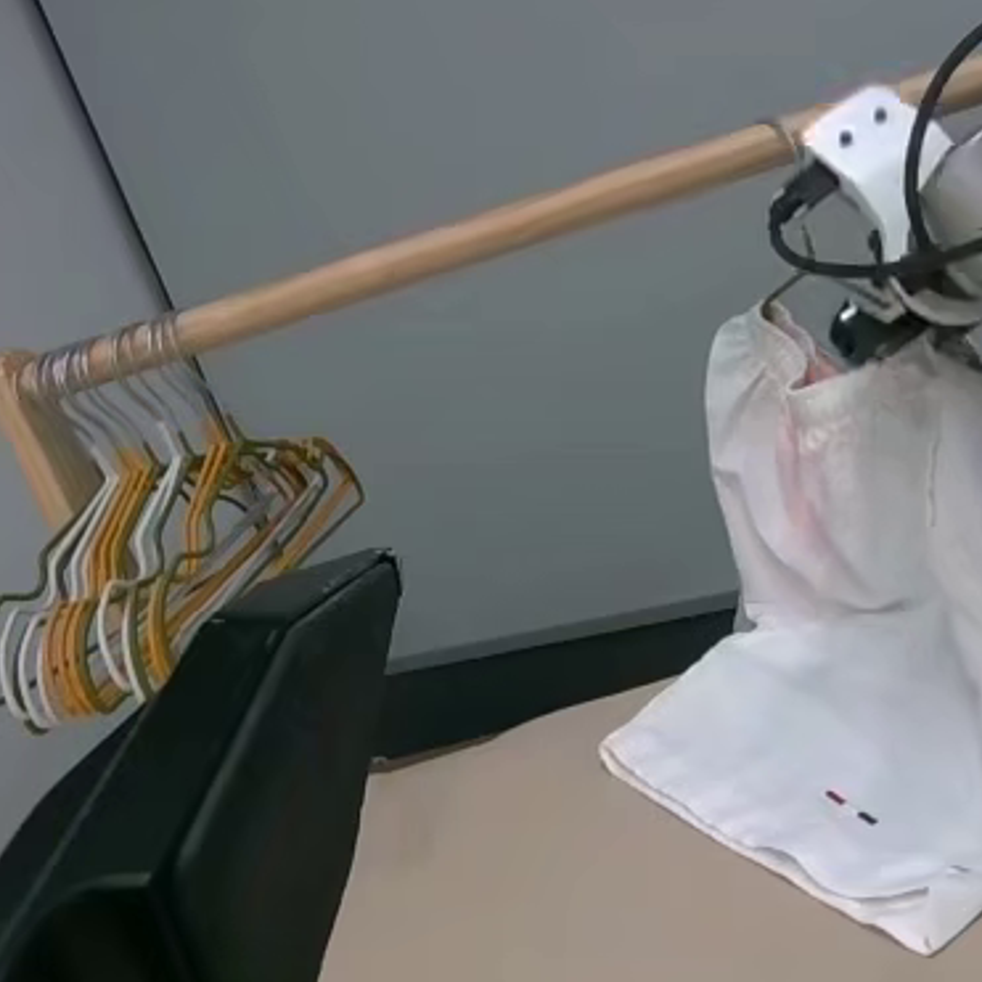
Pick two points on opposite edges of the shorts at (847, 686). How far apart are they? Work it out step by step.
Real span: about 25.4 cm
Edge pixels: (794, 883), (939, 352)
Apparent span = sqrt((939 - 794)^2 + (883 - 352)^2) = 550 px
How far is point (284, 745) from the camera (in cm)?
7.2
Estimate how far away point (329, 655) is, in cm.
8.2
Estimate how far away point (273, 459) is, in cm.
71.6
